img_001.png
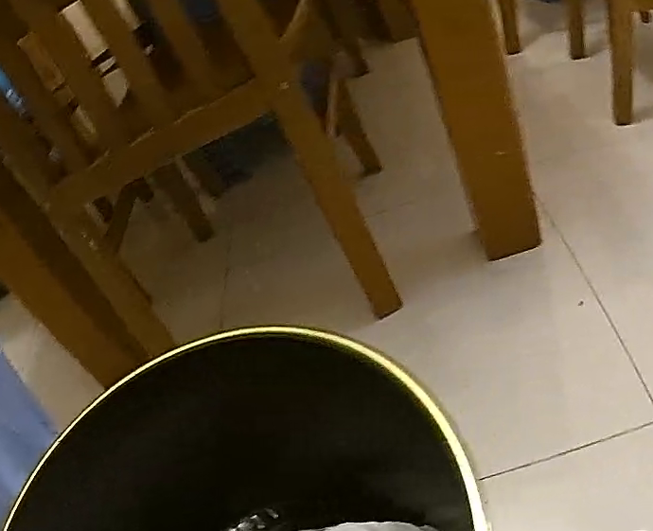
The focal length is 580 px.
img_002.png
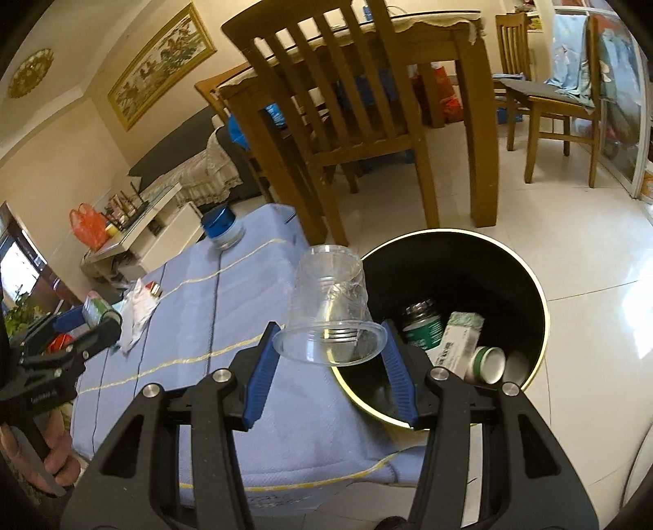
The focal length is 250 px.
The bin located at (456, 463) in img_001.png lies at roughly 7.0 inches from the camera.
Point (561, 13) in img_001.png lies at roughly 62.3 inches from the camera.
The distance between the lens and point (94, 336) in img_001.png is 36.9 inches.
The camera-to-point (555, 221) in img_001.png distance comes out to 35.5 inches.
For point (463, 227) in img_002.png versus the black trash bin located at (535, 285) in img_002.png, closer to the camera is the black trash bin located at (535, 285) in img_002.png.
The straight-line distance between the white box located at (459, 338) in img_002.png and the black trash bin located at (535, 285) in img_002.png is 5.2 inches.
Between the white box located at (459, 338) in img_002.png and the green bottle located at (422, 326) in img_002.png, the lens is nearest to the white box.
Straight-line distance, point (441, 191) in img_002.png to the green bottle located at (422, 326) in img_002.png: 36.4 inches.
